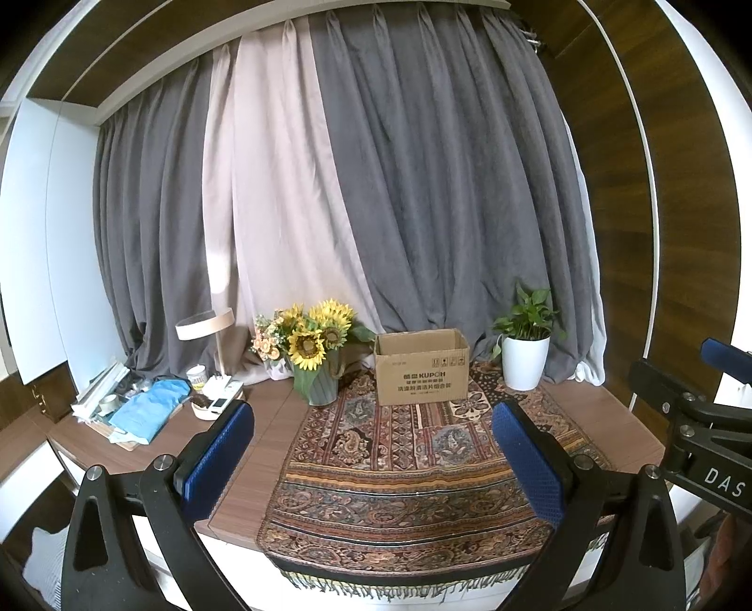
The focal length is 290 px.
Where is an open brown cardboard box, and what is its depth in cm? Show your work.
Location: (422, 368)
Edge pixels: (375, 370), (469, 364)
Size in pixels = √((469 - 375)² + (370 - 364)²) = 94 px
Actual size ≈ 22.8 cm
Depth = focal length × actual size / size in pixels = 290 × 22.8 / 94 = 70.3 cm
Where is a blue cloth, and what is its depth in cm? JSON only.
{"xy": [146, 409], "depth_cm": 65.5}
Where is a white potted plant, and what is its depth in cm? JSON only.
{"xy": [524, 362], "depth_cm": 66.6}
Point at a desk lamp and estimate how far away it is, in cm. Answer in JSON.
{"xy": [207, 329], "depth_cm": 64.0}
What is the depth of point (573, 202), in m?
0.560
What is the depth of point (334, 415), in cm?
70.1
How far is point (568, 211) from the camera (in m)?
0.572
